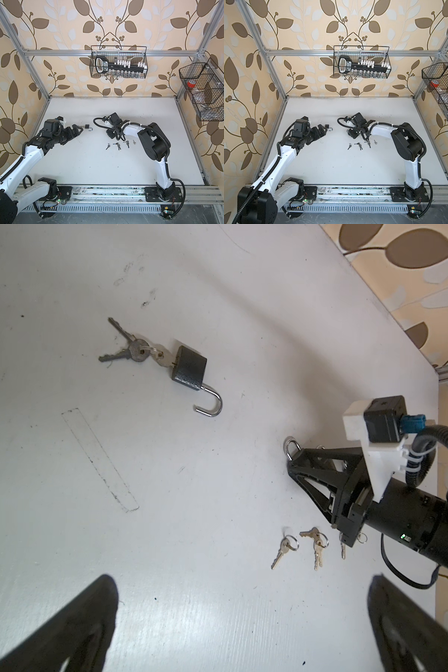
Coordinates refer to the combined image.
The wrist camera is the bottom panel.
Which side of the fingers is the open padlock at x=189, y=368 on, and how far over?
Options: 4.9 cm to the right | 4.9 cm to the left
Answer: 4.9 cm to the left
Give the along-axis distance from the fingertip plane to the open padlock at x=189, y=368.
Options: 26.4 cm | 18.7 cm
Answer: 18.7 cm
